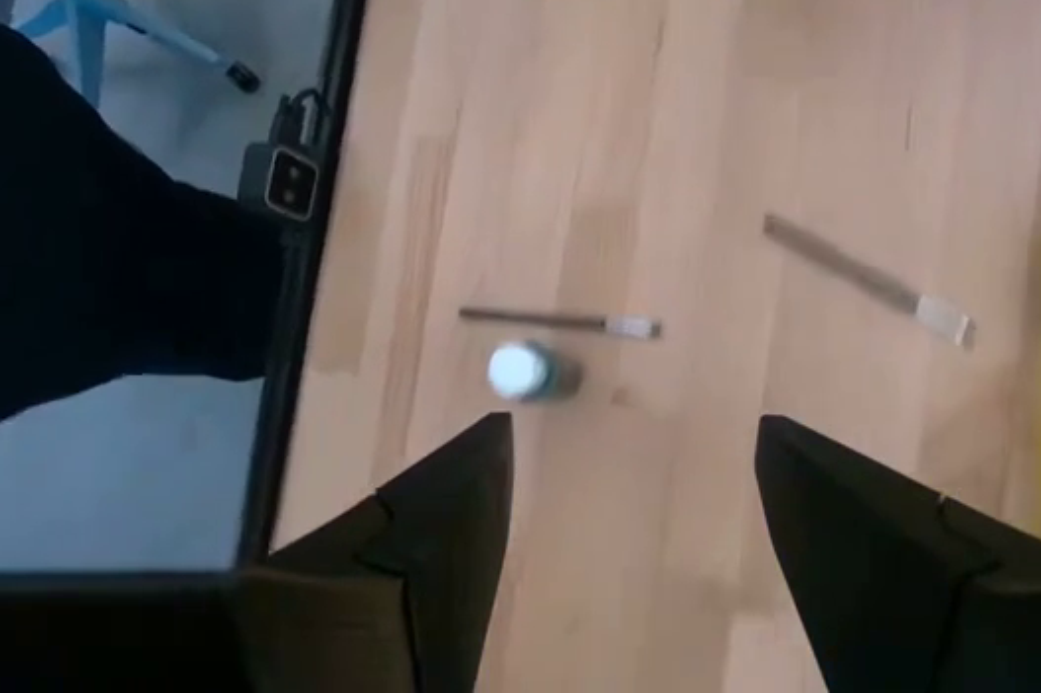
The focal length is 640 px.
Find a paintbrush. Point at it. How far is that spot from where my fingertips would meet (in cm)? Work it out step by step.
Where the fingertips would meet: pixel (643, 442), depth ~ 10.9 cm
Paintbrush: pixel (933, 310), depth ~ 38.5 cm
Ahead = object depth - fingertip depth = 38.5 - 10.9 = 27.6 cm
Right of the fingertips ~ 20.2 cm
Down from the fingertips ~ -3.2 cm
Distance = sqrt(ahead**2 + right**2 + down**2) = sqrt(27.6**2 + 20.2**2 + (-3.2)**2) = 34.4 cm
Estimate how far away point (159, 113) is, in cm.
158.8
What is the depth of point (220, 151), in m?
1.53
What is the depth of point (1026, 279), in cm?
37.5
